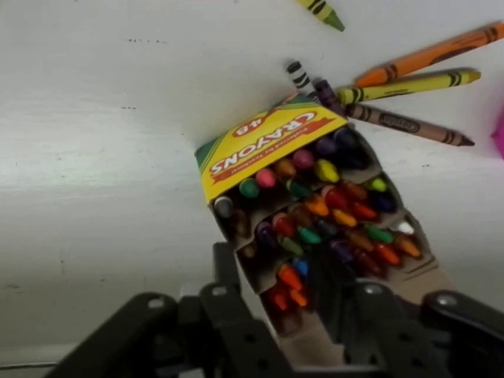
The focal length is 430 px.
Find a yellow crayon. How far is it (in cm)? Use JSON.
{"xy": [460, 77], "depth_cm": 26.1}
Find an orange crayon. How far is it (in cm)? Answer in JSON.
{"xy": [489, 34], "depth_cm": 25.2}
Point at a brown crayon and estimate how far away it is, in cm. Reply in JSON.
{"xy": [366, 113], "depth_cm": 26.7}
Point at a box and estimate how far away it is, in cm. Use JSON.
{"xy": [283, 130], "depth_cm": 21.0}
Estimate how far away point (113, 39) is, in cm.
24.5
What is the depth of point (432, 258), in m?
0.168
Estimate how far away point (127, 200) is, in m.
0.288
